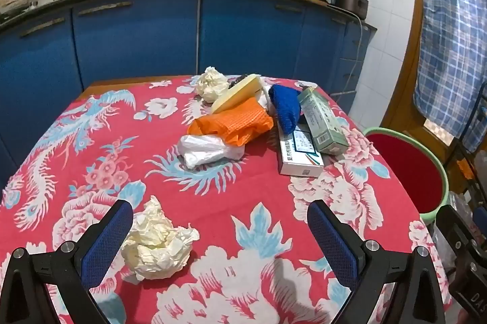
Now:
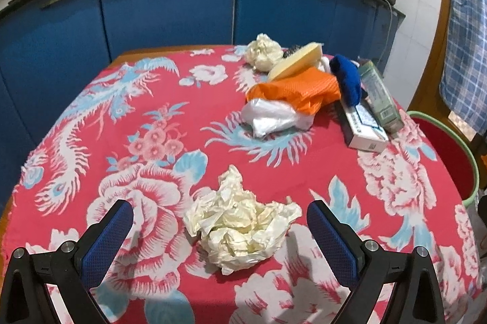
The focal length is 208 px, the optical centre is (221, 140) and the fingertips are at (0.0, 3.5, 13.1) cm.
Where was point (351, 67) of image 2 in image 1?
[287, 96]
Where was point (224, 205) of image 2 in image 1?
[139, 227]
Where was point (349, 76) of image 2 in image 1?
[281, 105]
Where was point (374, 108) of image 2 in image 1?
[312, 134]
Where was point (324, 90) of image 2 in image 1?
[251, 122]
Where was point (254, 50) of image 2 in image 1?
[202, 82]
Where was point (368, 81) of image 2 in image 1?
[307, 107]
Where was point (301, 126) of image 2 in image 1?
[232, 157]
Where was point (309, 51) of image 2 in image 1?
[248, 82]
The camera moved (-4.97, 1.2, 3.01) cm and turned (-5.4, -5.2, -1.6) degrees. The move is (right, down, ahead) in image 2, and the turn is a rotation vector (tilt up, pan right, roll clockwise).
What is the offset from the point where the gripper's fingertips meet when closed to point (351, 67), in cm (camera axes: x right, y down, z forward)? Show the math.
In image 1: (287, 96)
Lens distortion: too large to triangulate
Estimated depth ≈ 20.1 cm
Right of the camera ≈ 15.4 cm
Down from the camera ≈ -8.7 cm
From the fingertips = (right, down, depth) - fingertips = (15.4, -8.7, 20.1) - (0.0, 3.5, 13.1) = (15.4, -12.2, 7.0) cm
Between the fingers? no
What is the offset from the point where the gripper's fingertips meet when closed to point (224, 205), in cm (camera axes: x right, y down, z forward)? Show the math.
In image 1: (139, 227)
Lens distortion: too large to triangulate
Estimated depth ≈ 11.1 cm
Right of the camera = (x - centre x) * depth / focal length = (224 - 221) * 11.1 / 208 = 0.2 cm
Down from the camera = (y - centre y) * depth / focal length = (205 - 140) * 11.1 / 208 = 3.5 cm
From the fingertips = (right, down, depth) - fingertips = (0.2, 3.5, 11.1) - (0.0, 3.5, 13.1) = (0.2, 0.0, -2.0) cm
Between the fingers? yes
